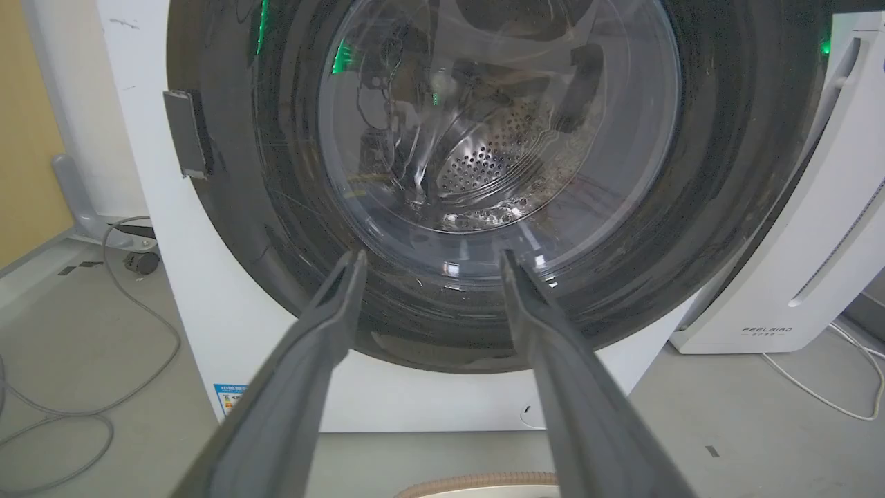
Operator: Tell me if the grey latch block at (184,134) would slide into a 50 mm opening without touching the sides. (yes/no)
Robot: yes
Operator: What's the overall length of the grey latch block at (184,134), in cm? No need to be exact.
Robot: 6 cm
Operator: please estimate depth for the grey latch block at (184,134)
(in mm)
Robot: 233 mm
